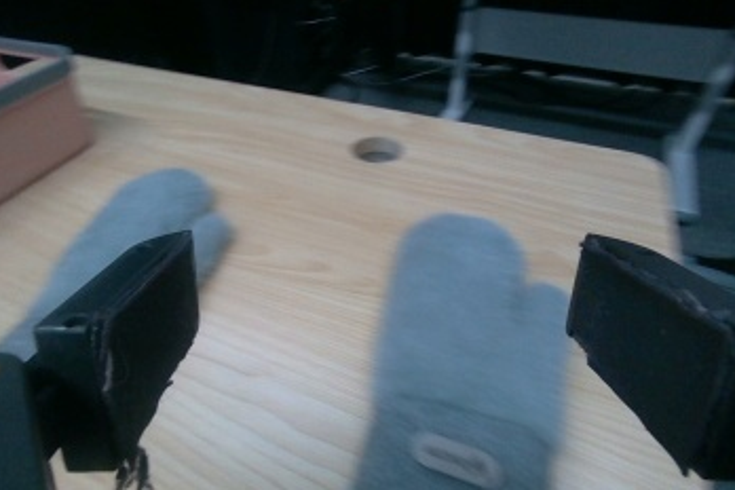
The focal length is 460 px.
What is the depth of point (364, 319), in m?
0.292
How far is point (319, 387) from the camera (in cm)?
25.6
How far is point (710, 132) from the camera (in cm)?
155.4
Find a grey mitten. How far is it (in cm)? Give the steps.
Position in the image: (474, 343)
Edges: (379, 347), (563, 376)
Apparent size = √((563 - 379)² + (376 - 347)²) = 186 px
True size ≈ 9.5 cm
Distance from the camera = focal length × true size / apparent size = 460 × 9.5 / 186 = 23.5 cm
